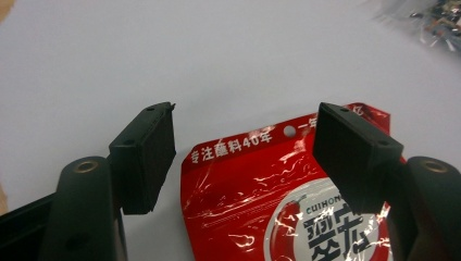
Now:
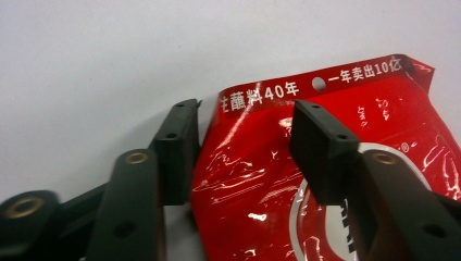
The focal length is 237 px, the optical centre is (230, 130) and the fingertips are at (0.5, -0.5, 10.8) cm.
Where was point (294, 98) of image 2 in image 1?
[267, 144]
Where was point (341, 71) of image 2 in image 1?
[310, 119]
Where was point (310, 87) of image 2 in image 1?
[282, 134]
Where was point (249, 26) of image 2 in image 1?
[243, 85]
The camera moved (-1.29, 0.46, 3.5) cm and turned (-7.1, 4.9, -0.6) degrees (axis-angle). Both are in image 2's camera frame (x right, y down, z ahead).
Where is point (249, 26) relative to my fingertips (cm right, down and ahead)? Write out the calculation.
Match in image 1: (243, 85)
Lens distortion: small
Without the rotation = (243, 85) rotated by (7.1, -4.9, 0.6) degrees = (223, 54)
Disparity in y = 54 - 26 = 28 px
Pixels from centre = 54 - 130 = -76 px
Depth = (focal length × move down - pixels from centre × move ahead) / disparity = (237 × 0.46 - (-76) × 3.5) / 28 = (109.02 - (-266)) / 28 = 375.02 / 28 = 13.4 cm
Right of the camera = (x - centre x) × depth / focal length = (249 - 230) × 13.4 / 237 = 1.1 cm
Down from the camera = (y - centre y) × depth / focal length = (26 - 130) × 13.4 / 237 = -5.9 cm
From the fingertips = (right, down, depth) - fingertips = (1.1, -5.9, 13.4) - (0.5, -0.5, 10.8) = (0.6, -5.4, 2.6) cm
If I closed now, would that point be between the fingertips? no
